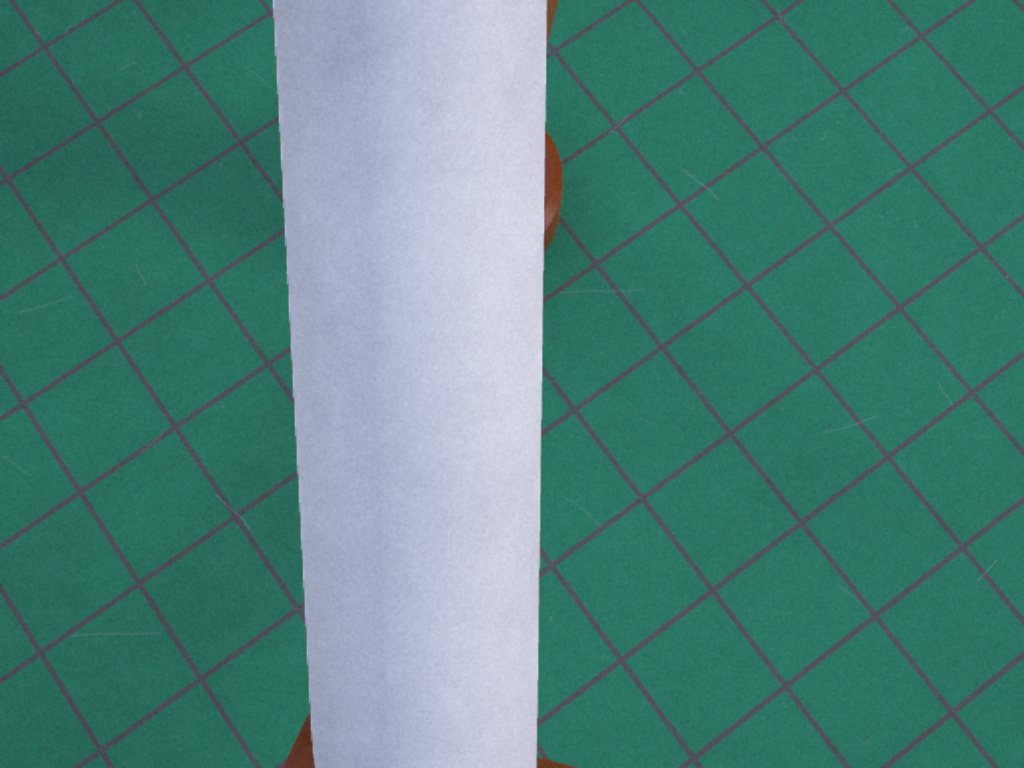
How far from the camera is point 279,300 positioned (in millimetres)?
521

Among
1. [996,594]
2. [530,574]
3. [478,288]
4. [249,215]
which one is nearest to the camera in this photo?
[478,288]

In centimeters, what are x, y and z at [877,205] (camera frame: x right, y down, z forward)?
(16.1, -7.9, 53.1)

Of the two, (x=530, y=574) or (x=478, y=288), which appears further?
(x=530, y=574)

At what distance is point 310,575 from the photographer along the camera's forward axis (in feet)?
0.74

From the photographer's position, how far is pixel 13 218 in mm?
531

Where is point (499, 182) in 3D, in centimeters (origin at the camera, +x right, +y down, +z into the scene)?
(-0.2, -3.3, 19.7)

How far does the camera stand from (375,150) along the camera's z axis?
0.19 metres

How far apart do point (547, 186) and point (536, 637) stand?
0.29m

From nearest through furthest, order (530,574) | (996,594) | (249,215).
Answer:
1. (530,574)
2. (996,594)
3. (249,215)

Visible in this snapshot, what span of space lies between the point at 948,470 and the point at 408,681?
346 millimetres

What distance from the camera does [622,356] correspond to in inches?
20.24

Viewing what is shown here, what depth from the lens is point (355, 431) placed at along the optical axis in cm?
20.6

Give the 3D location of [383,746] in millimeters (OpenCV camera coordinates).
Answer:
(-24, 67, 224)

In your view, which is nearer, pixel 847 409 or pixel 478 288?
pixel 478 288

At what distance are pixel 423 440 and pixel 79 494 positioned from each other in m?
0.34

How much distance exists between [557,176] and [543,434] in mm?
107

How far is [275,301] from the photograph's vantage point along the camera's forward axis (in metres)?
0.52

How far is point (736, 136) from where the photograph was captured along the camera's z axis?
53.9cm

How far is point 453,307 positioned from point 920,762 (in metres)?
0.36

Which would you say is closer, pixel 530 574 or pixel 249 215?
pixel 530 574

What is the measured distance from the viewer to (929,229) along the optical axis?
52.8cm

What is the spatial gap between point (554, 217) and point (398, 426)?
1.007 ft
